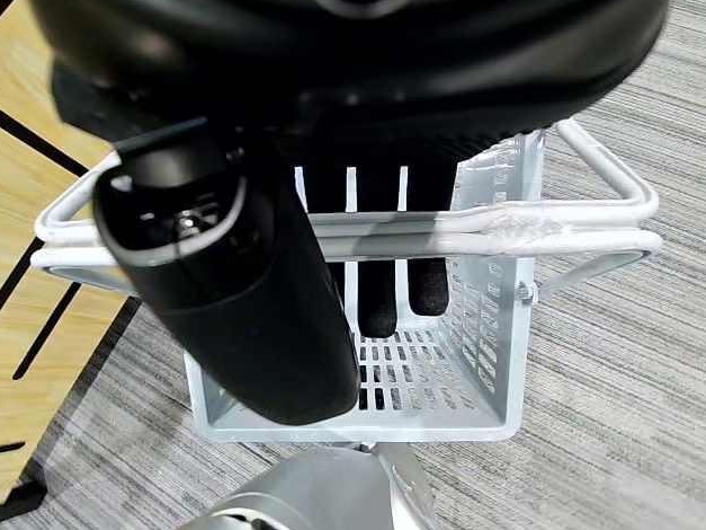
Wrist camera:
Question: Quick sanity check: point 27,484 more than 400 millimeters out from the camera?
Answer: Yes

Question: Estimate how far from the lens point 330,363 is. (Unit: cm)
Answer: About 7.4 centimeters.

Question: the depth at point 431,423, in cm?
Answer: It's roughly 28.0 centimeters from the lens.

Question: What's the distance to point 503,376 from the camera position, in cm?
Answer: I'd estimate 27.3 centimeters.

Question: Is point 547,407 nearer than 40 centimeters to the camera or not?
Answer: No

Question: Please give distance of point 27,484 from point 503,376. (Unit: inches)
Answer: Just about 34.9 inches.

